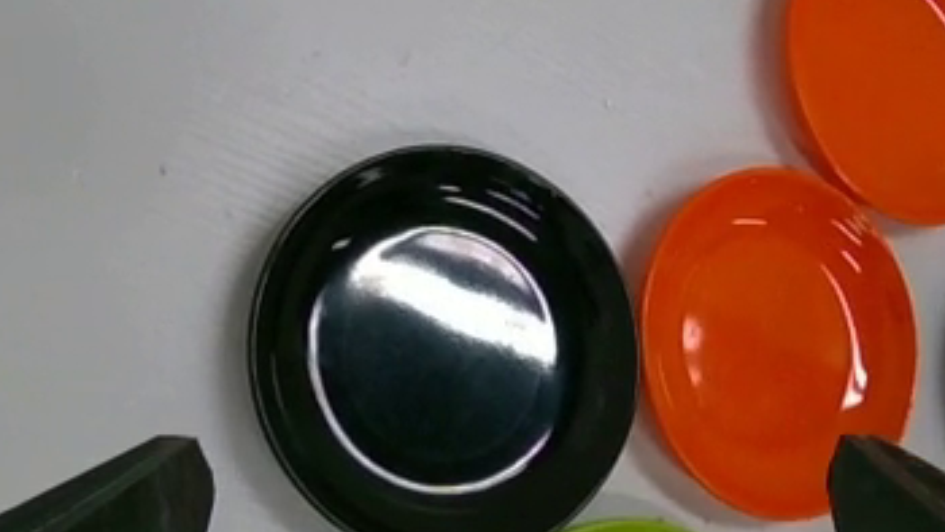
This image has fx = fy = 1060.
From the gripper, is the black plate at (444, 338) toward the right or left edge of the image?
Left.
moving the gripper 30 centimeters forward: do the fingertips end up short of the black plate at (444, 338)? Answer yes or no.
No.
